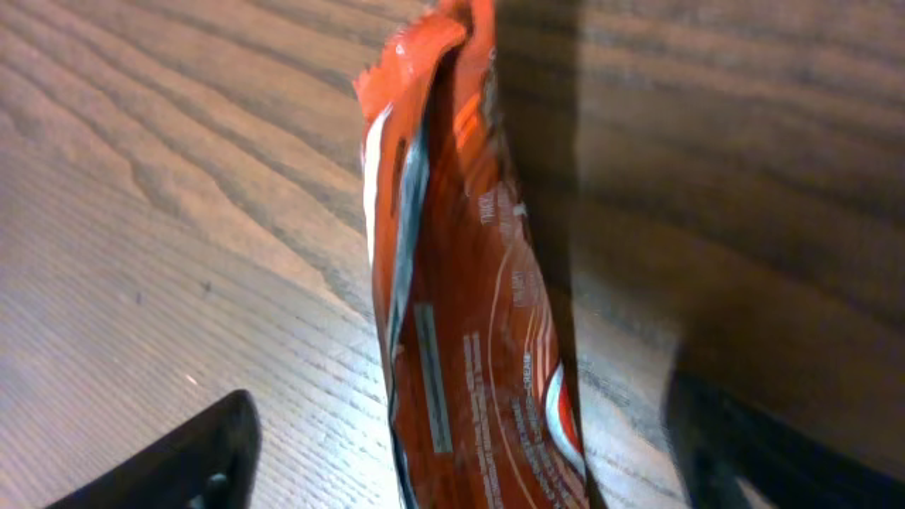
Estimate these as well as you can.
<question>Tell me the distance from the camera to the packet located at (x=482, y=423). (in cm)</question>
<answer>10 centimeters</answer>
